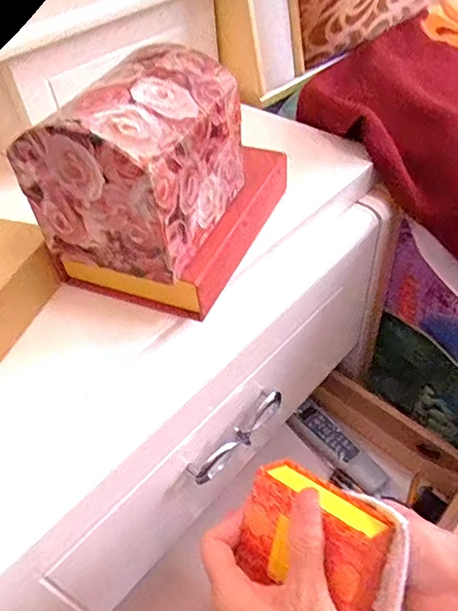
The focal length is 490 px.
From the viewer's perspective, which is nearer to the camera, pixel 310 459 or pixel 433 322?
pixel 433 322

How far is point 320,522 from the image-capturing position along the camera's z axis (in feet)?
0.864

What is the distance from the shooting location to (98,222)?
0.295 meters

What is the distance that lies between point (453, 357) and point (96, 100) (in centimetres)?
47.5

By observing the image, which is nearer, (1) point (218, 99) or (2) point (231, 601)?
(2) point (231, 601)

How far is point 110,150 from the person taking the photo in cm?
25.3

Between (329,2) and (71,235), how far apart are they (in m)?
0.447

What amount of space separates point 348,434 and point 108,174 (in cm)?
55.1

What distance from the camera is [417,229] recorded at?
0.477 metres

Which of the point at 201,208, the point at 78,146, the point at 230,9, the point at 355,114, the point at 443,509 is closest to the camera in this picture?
the point at 78,146

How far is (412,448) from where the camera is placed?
0.622 meters

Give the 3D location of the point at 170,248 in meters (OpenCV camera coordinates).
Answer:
(-0.035, -0.034, 0.295)

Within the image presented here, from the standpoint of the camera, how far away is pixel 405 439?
62.1 centimetres

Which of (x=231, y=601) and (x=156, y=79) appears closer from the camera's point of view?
(x=231, y=601)

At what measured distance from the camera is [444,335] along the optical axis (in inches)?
22.14

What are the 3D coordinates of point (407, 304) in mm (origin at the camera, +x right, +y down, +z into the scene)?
(218, -1, 597)

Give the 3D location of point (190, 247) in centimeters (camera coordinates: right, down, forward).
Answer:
(-2.5, -3.8, 32.1)

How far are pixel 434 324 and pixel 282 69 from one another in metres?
0.357

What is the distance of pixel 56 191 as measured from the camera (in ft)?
0.952

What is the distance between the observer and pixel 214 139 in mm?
316

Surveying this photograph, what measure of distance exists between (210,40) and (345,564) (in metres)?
0.529

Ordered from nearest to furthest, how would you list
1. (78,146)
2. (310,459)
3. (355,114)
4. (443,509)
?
(78,146) < (355,114) < (443,509) < (310,459)

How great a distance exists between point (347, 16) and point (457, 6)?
265 millimetres
